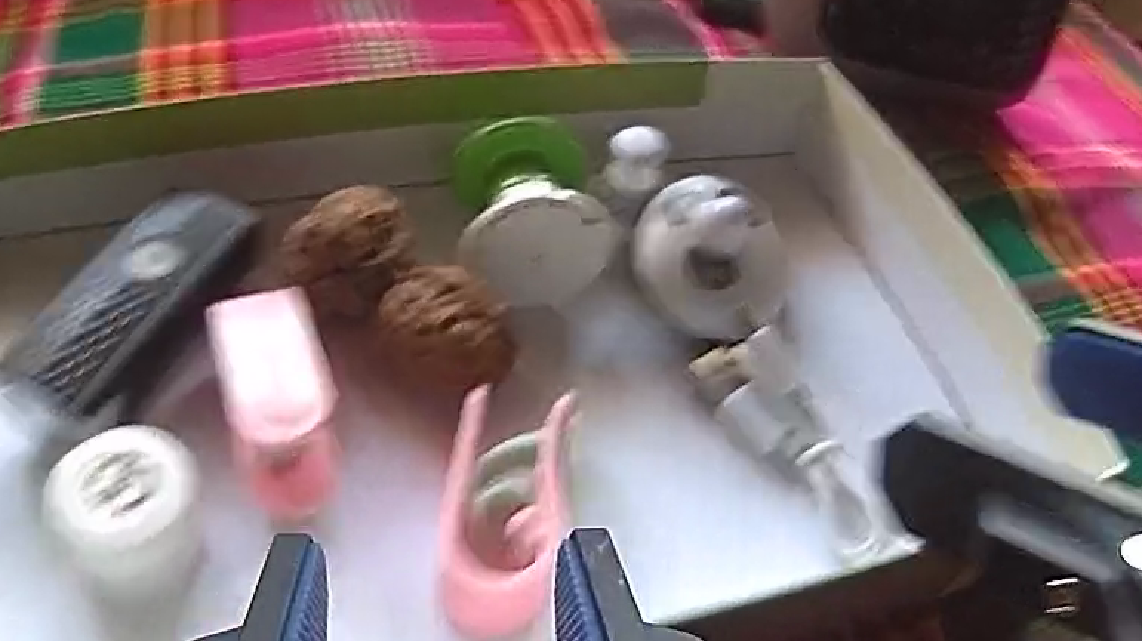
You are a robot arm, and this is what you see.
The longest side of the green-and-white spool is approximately 1.8 inches.
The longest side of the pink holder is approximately 1.8 inches.
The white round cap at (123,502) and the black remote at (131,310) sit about 1.7 inches from each other.
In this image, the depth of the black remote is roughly 7.0 inches.
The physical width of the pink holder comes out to 0.8 inches.
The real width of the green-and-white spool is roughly 1.2 inches.
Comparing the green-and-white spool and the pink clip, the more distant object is the green-and-white spool.
